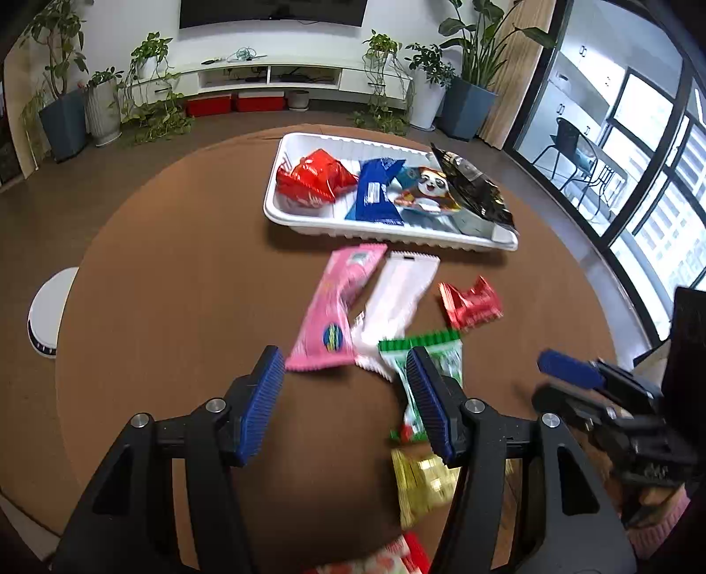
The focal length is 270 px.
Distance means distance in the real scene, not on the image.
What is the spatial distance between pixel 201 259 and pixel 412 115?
2074mm

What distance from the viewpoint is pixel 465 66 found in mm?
1404

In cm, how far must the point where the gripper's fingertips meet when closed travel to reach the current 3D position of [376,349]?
6.5

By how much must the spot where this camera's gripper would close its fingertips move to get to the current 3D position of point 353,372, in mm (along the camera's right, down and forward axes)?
(7, 29, 60)

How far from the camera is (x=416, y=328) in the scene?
0.222m

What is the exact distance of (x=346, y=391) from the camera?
0.592 feet

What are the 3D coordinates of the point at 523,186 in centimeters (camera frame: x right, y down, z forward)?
(140.9, -77.3, 168.7)

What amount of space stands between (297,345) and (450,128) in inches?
88.65

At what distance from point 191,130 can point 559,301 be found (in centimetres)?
188.0

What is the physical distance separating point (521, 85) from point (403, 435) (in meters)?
2.622

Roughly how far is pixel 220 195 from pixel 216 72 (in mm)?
1827

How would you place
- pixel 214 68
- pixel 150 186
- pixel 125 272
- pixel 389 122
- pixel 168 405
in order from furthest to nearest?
pixel 389 122
pixel 214 68
pixel 150 186
pixel 125 272
pixel 168 405

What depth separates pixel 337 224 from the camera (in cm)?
23.8

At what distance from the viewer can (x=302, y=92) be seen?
1.533 metres

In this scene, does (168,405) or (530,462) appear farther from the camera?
(168,405)

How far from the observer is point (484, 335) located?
0.754ft

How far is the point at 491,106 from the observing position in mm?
1619

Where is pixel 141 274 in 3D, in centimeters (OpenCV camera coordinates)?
(-18.9, -0.9, 20.2)

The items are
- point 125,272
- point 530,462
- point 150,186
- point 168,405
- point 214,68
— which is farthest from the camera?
point 214,68

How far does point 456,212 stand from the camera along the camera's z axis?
284 millimetres

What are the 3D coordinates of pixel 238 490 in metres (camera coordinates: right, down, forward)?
(-0.066, 0.129, 0.124)

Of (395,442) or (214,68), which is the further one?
(214,68)

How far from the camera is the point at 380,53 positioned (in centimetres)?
128.2

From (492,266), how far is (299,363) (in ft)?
0.832

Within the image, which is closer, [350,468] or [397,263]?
[350,468]

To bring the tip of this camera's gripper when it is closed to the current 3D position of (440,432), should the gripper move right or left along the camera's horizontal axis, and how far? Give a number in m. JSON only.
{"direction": "right", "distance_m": 0.029}

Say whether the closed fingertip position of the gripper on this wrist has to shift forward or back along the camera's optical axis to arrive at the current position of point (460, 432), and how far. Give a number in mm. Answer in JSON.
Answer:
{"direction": "back", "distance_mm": 65}
